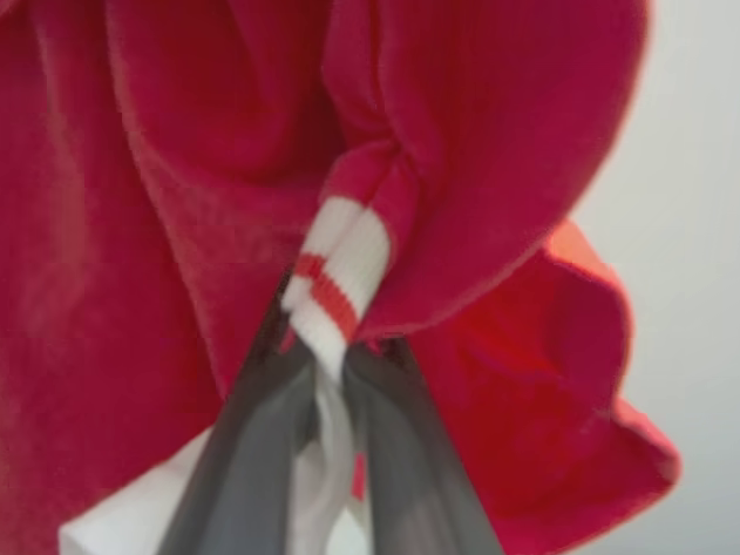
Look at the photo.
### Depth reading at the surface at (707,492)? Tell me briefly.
61.6 centimetres, roughly.

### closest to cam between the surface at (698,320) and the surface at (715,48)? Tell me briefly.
Pretty sure it's the surface at (715,48).

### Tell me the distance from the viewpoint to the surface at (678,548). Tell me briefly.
Its depth is about 65.2 centimetres.

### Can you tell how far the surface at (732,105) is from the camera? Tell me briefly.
The surface at (732,105) sits about 47.2 centimetres away.

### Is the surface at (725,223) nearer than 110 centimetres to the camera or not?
Yes.

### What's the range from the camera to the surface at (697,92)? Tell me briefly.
It's 47.4 centimetres away.

